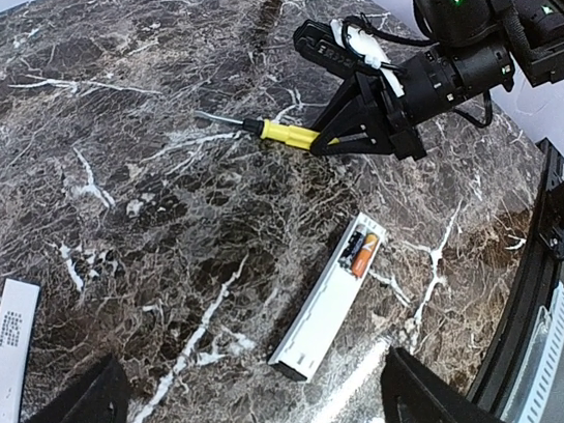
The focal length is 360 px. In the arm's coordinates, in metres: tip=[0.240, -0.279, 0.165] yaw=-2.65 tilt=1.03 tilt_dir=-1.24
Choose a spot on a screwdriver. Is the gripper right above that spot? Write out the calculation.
Screwdriver: at (299, 137)
Going straight down, the gripper lands at: (198, 385)
Error right in the image ~ 0.083 m
Error up in the image ~ 0.219 m
Image right, in the arm's axes = (cos(yaw), sin(yaw)) = (cos(-2.65), sin(-2.65)) = (-0.882, -0.472)
Image up, in the arm's axes = (-sin(yaw), cos(yaw)) = (0.472, -0.882)
Move = error right * image right + error up * image up = 0.083 * (-0.882, -0.472) + 0.219 * (0.472, -0.882) = (0.030, -0.232) m
Goal = tip + move = (0.240, -0.279) + (0.030, -0.232) = (0.270, -0.511) m
Length of the move = sqrt(0.030**2 + (-0.232)**2) = 0.234 m
Lined up (within 0.02 m)? 0.234 >= 0.02, so no
